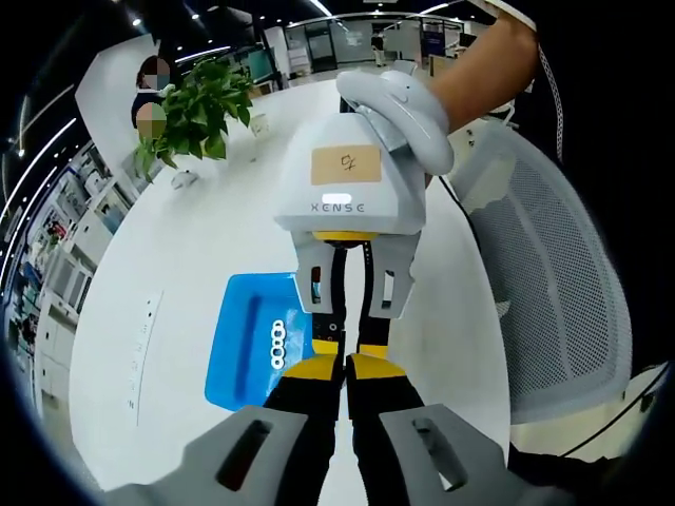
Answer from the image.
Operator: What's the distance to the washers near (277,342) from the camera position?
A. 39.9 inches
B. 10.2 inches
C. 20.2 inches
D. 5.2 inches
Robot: B. 10.2 inches
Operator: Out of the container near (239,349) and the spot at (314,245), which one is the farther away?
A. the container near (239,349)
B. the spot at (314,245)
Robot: A. the container near (239,349)
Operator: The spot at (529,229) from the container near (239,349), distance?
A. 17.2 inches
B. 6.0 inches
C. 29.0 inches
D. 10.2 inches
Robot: A. 17.2 inches
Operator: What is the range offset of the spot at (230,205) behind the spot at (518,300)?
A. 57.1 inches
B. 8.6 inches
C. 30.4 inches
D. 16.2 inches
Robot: B. 8.6 inches
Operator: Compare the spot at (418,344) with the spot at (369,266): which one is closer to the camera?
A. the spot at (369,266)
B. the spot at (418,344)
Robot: A. the spot at (369,266)
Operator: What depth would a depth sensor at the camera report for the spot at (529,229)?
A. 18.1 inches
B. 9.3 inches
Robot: B. 9.3 inches
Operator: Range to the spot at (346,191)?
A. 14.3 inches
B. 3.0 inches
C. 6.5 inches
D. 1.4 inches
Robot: B. 3.0 inches
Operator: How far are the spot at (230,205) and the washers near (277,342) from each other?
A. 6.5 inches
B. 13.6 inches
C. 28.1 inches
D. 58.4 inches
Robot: B. 13.6 inches
